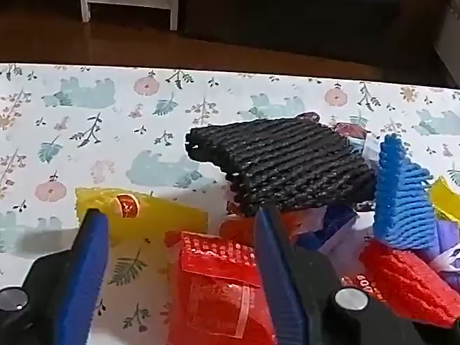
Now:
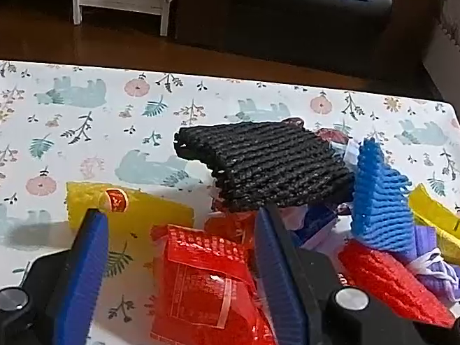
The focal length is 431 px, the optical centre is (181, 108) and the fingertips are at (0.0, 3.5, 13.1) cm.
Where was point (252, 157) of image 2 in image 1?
[268, 158]
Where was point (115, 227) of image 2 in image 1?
[122, 230]
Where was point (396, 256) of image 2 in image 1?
[419, 254]
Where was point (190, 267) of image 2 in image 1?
[206, 276]
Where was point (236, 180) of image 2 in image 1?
[251, 183]
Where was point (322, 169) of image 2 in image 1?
[341, 168]
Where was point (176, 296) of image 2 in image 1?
[192, 305]
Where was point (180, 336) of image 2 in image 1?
out of view
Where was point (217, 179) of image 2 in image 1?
[232, 182]
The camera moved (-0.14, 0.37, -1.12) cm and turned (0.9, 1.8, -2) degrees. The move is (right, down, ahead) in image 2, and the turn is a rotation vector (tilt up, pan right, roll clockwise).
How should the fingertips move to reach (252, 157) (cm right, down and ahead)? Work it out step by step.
In image 1: (268, 158)
Lens distortion: small
Corrected for the turn = (268, 158) rotated by (-0.9, -1.8, 2) degrees = (252, 167)
Parallax in y = 167 - 157 = 10 px
Pixels from centre = 167 - 108 = 59 px
Depth = (focal length · move down - pixels from centre · move ahead) / parallax = (431 · 0.37 - 59 · (-1.12)) / 10 = (159.47 - (-66.08)) / 10 = 225.55 / 10 = 22.6 cm
Right of the camera = (x - centre x) · depth / focal length = (252 - 181) · 22.6 / 431 = 3.7 cm
Down from the camera = (y - centre y) · depth / focal length = (157 - 108) · 22.6 / 431 = 2.6 cm
From the fingertips = (right, down, depth) - fingertips = (3.7, 2.6, 22.6) - (0.0, 3.5, 13.1) = (3.7, -0.9, 9.5) cm
Would the fingertips close on that exact spot? no
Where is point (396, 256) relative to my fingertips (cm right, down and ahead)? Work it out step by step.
In image 1: (419, 254)
Lens distortion: too large to triangulate
Depth ≈ 24.9 cm
Right of the camera ≈ 14.4 cm
Down from the camera ≈ 9.9 cm
From the fingertips = (right, down, depth) - fingertips = (14.4, 9.9, 24.9) - (0.0, 3.5, 13.1) = (14.4, 6.4, 11.8) cm
Would the fingertips close on that exact spot? no
